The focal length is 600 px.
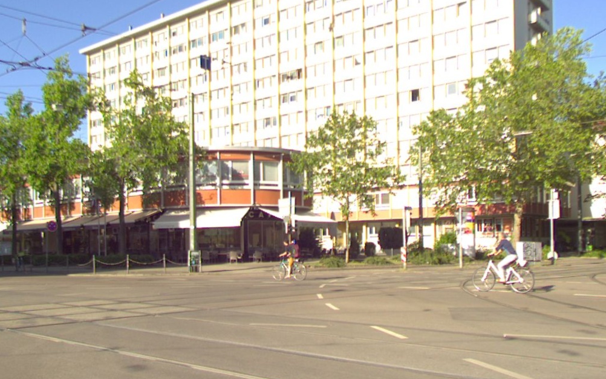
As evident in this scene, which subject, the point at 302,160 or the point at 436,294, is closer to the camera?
the point at 436,294

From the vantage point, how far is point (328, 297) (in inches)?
460

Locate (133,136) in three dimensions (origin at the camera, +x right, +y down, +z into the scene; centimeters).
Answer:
(-1123, -337, 3982)

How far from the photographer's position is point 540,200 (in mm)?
66218

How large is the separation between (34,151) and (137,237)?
15.6 meters

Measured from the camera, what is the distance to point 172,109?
41.1 m

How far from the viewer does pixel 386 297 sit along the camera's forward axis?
39.5ft

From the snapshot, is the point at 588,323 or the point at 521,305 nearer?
the point at 588,323

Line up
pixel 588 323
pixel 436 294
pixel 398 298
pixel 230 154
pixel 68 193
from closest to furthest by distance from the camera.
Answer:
pixel 588 323 < pixel 398 298 < pixel 436 294 < pixel 230 154 < pixel 68 193

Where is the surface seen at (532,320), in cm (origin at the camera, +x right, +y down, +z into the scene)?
(315, 176, 839)

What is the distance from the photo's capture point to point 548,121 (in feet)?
149

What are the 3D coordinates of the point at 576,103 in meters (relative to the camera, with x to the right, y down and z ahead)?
(19.66, -5.99, 45.43)

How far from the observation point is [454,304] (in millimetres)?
10515

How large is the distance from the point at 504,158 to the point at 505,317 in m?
39.7

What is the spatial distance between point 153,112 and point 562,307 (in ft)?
112

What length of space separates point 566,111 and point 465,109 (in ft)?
38.8

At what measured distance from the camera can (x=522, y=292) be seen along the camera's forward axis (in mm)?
13859

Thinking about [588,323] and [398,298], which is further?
[398,298]

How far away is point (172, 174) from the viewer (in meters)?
43.5

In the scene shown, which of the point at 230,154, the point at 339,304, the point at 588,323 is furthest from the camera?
the point at 230,154

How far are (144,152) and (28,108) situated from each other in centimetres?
1897

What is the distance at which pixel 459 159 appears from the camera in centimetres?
4862

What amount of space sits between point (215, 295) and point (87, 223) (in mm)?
45711
